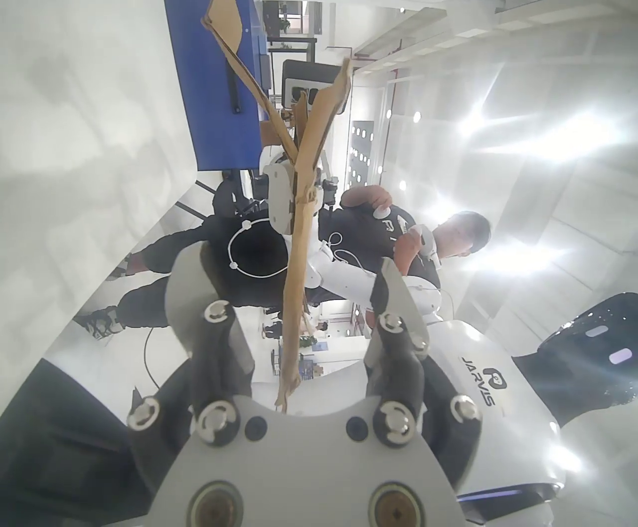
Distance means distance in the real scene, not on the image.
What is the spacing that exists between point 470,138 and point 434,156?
2.877 feet

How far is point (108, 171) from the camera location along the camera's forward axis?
276mm

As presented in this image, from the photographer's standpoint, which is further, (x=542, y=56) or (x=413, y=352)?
(x=542, y=56)

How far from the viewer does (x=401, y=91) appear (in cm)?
623.9

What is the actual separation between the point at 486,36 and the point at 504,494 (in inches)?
276.42

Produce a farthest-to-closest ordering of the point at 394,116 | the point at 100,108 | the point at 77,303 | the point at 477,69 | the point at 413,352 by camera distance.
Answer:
1. the point at 394,116
2. the point at 477,69
3. the point at 100,108
4. the point at 77,303
5. the point at 413,352

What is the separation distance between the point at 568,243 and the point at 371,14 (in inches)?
260.69

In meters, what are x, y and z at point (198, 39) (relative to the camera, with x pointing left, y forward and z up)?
(0.241, 0.483, 0.485)

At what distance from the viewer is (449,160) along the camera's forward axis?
5.332 m

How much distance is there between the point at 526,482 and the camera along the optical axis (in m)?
0.270

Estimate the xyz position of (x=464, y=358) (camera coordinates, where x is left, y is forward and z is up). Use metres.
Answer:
(-0.242, 0.363, -0.148)

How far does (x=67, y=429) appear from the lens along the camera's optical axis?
1.695ft

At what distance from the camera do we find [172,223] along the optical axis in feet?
5.816

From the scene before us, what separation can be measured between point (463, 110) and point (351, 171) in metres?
3.103

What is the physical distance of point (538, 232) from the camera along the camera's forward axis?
438.1cm

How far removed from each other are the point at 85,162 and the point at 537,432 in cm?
64.2

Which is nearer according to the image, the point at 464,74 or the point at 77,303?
the point at 77,303

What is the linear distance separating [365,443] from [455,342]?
41.8 centimetres

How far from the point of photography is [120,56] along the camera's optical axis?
0.957ft

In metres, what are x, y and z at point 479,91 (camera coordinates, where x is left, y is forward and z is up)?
(-3.454, 4.561, 3.489)

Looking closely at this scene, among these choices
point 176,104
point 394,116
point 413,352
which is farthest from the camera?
point 394,116

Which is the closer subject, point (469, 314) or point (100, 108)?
point (100, 108)

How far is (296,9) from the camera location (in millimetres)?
5130
